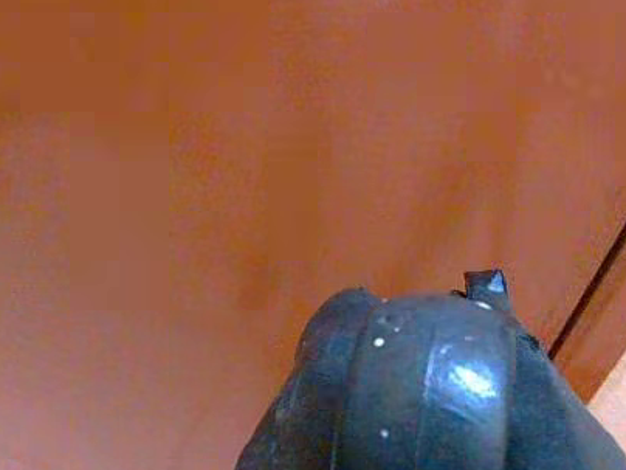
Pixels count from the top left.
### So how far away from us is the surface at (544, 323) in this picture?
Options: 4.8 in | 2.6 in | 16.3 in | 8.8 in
16.3 in

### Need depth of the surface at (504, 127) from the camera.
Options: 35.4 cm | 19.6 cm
35.4 cm

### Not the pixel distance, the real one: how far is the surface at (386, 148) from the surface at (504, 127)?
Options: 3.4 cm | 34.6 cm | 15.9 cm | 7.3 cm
7.3 cm

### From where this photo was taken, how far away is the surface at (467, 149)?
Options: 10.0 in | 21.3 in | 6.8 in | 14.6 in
14.6 in

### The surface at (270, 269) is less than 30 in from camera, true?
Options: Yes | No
Yes

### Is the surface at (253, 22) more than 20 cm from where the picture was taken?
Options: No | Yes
Yes

